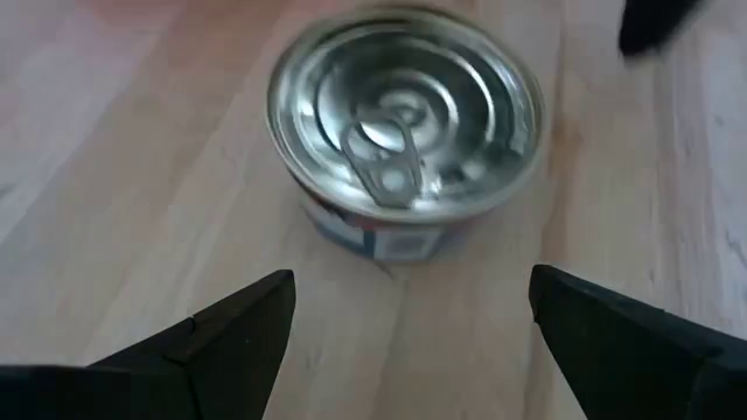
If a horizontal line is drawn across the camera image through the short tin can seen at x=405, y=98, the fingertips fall below it.
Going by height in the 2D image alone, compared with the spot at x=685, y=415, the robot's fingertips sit higher.
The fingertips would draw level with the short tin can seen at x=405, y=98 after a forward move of 1.1 inches.
